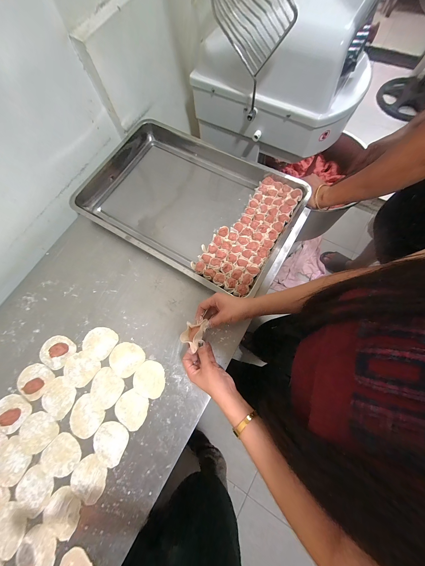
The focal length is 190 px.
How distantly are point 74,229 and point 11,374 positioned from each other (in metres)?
0.408

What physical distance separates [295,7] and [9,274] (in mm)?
932

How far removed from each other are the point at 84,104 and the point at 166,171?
0.828ft

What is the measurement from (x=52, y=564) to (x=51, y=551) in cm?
2.0

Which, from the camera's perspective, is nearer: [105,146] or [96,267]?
[96,267]

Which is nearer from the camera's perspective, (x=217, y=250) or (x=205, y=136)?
(x=217, y=250)

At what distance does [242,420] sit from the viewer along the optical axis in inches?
12.91

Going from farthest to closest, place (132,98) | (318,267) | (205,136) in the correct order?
(318,267), (205,136), (132,98)

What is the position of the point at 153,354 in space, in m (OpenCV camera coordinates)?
(-0.144, 0.174, 0.470)

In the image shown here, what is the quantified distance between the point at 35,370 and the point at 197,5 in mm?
1186

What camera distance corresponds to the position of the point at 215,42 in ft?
1.720

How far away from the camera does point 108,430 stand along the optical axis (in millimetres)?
426

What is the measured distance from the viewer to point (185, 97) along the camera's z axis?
30.01 inches

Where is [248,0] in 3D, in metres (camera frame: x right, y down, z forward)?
(0.078, -0.606, 0.414)

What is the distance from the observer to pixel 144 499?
386 mm

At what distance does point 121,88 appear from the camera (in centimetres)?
55.1

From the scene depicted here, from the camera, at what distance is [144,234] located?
567 mm

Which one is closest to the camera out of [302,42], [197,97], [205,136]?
[302,42]

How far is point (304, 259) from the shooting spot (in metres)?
1.313

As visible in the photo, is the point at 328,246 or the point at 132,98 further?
the point at 328,246

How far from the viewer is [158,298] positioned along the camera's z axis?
0.508m

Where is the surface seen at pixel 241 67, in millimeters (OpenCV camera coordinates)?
(79, -596, 535)

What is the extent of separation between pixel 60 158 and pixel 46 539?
0.872m
